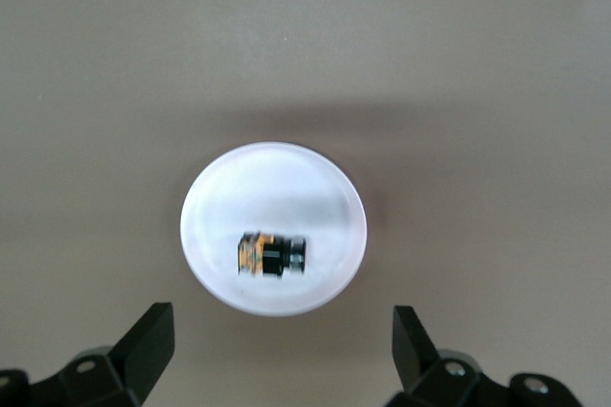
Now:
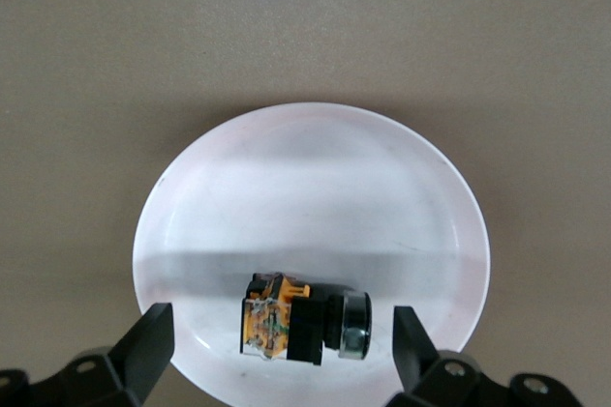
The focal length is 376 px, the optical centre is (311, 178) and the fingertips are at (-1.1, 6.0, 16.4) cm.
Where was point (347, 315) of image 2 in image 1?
[292, 250]
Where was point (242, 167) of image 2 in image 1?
[235, 177]
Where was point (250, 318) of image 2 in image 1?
[242, 255]
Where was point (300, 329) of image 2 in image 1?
[268, 259]
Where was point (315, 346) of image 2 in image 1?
[277, 267]
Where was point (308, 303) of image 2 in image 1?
[272, 245]
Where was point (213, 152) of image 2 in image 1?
[220, 168]
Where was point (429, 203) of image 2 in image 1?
[337, 193]
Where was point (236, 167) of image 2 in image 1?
[232, 177]
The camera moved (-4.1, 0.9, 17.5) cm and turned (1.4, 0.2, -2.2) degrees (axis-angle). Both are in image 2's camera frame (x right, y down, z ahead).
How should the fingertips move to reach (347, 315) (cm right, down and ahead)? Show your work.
Same point in image 1: (292, 250)
Lens distortion: small
With the camera's turn undone = (292, 250) rotated by (-1.4, -0.2, 2.2) degrees = (288, 259)
Parallax in x = 288 - 347 = -59 px
Pixels from centre = 288 - 311 = -23 px
Depth = (focal length · move right - pixels from centre · move ahead) / parallax = (376 · (-4.1) - (-23) · 17.5) / (-59) = (-1541.6 - (-402.5)) / (-59) = -1139.1 / (-59) = 19.3 cm
Right of the camera = (x - centre x) · depth / focal length = (347 - 311) · 19.3 / 376 = 1.8 cm
Down from the camera = (y - centre y) · depth / focal length = (315 - 178) · 19.3 / 376 = 7.0 cm
Offset = (right, down, depth) - fingertips = (1.8, 7.0, 19.3) - (-1.1, 6.0, 16.4) = (2.9, 1.0, 2.9) cm
If I closed now, would that point be between the fingertips? no
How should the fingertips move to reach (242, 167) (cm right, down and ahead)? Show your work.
Same point in image 1: (235, 177)
Lens distortion: small, but the point shifts too little to triangulate reliably
Depth ≈ 19.6 cm
Right of the camera = (x - centre x) · depth / focal length = (242 - 311) · 19.6 / 376 = -3.6 cm
Down from the camera = (y - centre y) · depth / focal length = (167 - 178) · 19.6 / 376 = -0.6 cm
Offset = (right, down, depth) - fingertips = (-3.6, -0.6, 19.6) - (-1.1, 6.0, 16.4) = (-2.5, -6.6, 3.2) cm
If I closed now, would that point be between the fingertips? no
